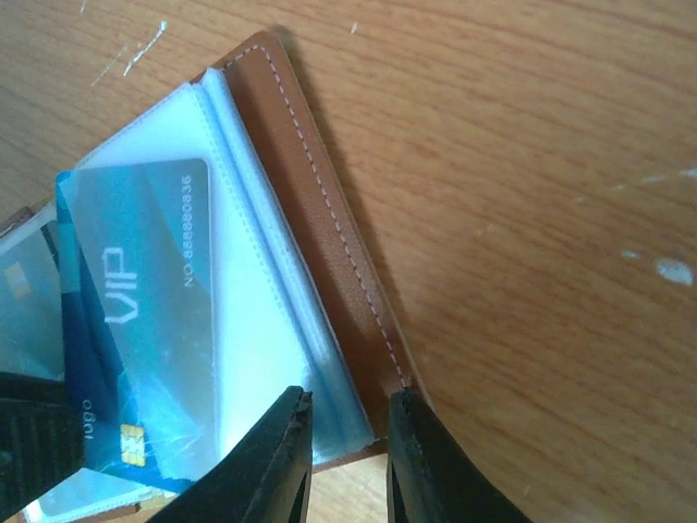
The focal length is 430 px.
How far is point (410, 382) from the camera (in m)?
0.097
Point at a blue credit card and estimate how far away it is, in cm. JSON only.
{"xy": [134, 222], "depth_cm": 10.9}
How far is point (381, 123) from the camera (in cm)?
9.7
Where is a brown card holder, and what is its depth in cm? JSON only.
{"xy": [263, 82], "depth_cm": 10.2}
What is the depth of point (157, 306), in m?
0.109
